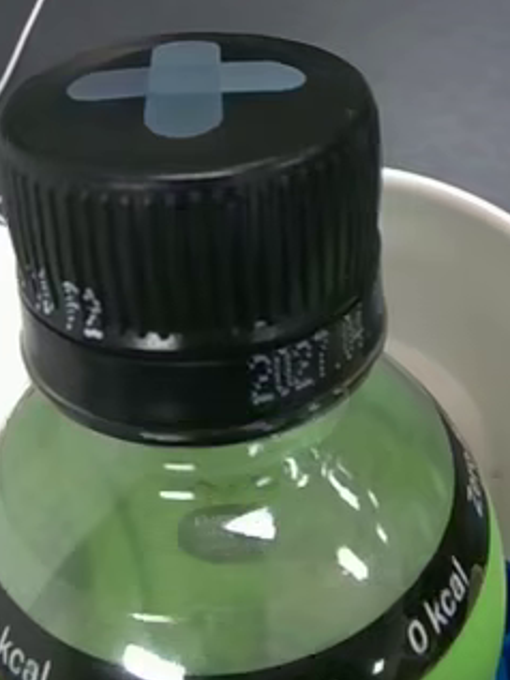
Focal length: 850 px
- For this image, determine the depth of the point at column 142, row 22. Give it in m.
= 1.3
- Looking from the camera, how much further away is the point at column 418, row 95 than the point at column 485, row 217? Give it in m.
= 1.0
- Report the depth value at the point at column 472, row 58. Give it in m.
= 1.2
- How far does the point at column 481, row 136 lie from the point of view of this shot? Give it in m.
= 1.2
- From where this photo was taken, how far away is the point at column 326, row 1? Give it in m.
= 1.3
